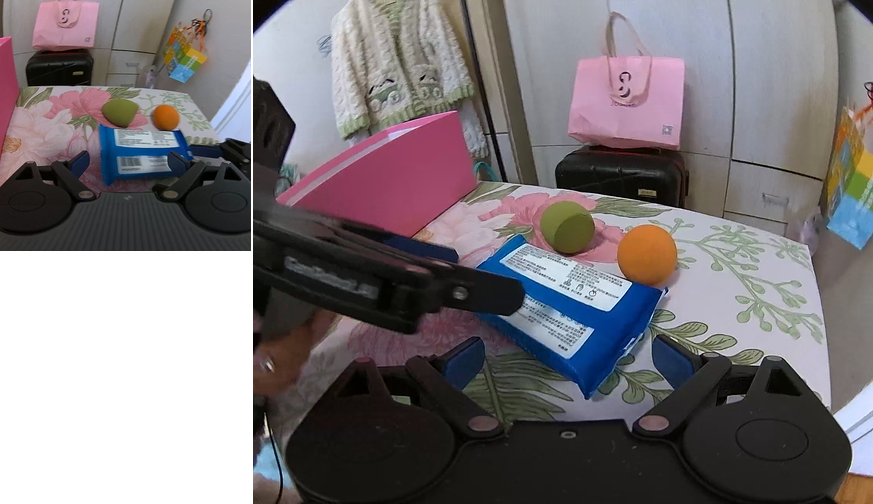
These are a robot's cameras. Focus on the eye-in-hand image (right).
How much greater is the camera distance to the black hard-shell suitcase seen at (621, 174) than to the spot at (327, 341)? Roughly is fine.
510 mm.
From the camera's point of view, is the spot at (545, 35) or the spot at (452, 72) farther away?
The spot at (452, 72).
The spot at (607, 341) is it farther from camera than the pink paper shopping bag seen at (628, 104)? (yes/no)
No.
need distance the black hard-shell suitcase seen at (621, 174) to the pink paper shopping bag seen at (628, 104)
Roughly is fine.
195 mm.
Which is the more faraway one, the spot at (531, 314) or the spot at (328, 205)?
The spot at (328, 205).
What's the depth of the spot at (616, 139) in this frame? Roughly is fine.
703 mm.
